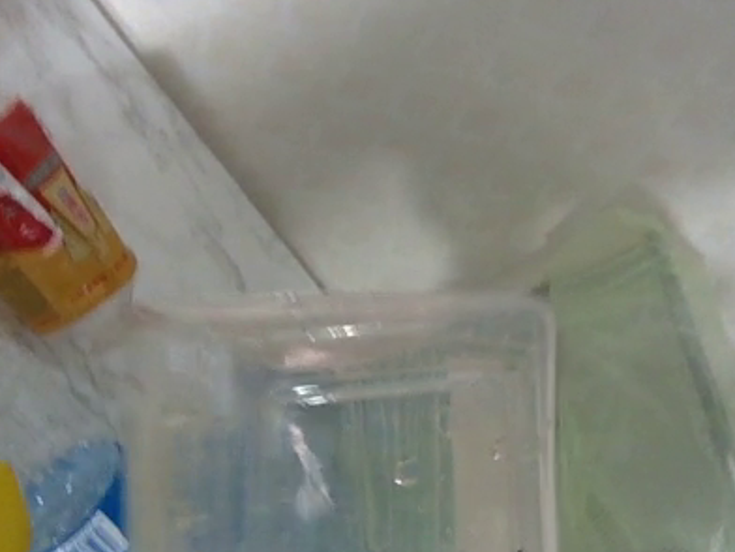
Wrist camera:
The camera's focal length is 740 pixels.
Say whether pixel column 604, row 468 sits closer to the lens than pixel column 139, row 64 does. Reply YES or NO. YES
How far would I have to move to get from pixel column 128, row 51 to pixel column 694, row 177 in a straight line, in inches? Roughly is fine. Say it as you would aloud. seventeen inches
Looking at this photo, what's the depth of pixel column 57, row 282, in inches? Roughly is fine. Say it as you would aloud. twelve inches
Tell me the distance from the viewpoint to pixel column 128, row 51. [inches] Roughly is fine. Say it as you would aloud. twenty inches
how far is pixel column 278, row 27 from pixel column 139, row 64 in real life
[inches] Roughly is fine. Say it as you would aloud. four inches
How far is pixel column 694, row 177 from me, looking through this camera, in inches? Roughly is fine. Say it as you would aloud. twenty-two inches
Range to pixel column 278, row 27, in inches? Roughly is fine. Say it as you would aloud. twenty inches
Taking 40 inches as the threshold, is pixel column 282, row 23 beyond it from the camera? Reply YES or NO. NO
